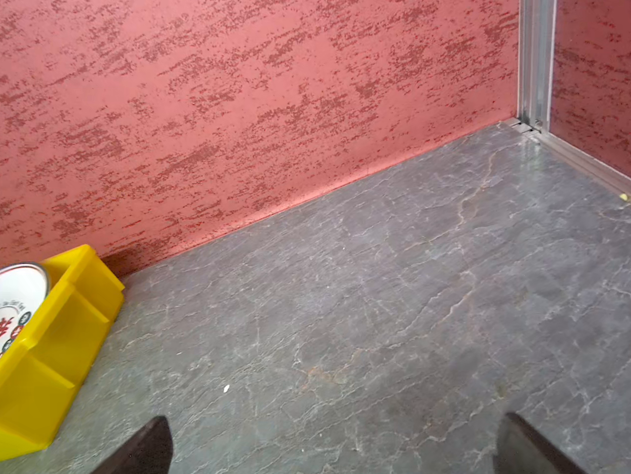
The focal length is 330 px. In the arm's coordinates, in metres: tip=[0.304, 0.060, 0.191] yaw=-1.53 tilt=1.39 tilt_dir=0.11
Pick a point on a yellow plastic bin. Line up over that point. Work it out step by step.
Yellow plastic bin: at (6, 423)
Spot straight below the gripper: below the picture
Offset right in the picture ≈ -0.387 m
Offset up in the picture ≈ 0.123 m
Picture right, in the arm's axes = (cos(yaw), sin(yaw)) = (cos(-1.53), sin(-1.53)) = (0.041, -0.999)
Picture up, in the arm's axes = (-sin(yaw), cos(yaw)) = (0.999, 0.041)
Move = offset right × picture right + offset up × picture up = -0.387 × (0.041, -0.999) + 0.123 × (0.999, 0.041) = (0.107, 0.392) m
Target = tip + move = (0.304, 0.060) + (0.107, 0.392) = (0.411, 0.452) m
Distance to move = √(0.107² + 0.392²) = 0.406 m
Already lined up (within 0.02 m)? 0.406 ≥ 0.02, so no
